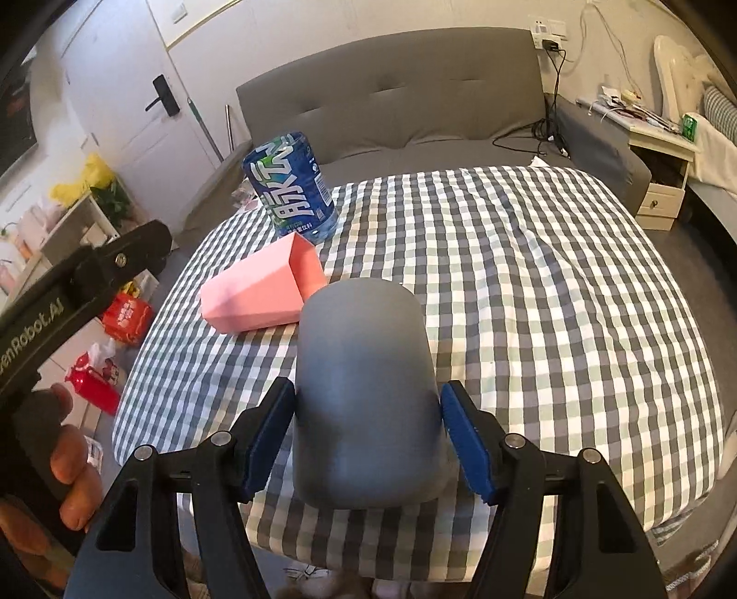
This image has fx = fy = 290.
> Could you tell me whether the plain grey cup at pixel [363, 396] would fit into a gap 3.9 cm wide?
No.
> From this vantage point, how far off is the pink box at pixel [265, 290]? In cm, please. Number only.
19
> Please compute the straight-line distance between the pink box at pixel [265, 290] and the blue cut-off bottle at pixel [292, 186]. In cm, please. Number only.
11
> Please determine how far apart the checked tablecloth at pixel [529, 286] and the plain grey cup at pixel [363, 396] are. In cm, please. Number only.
16
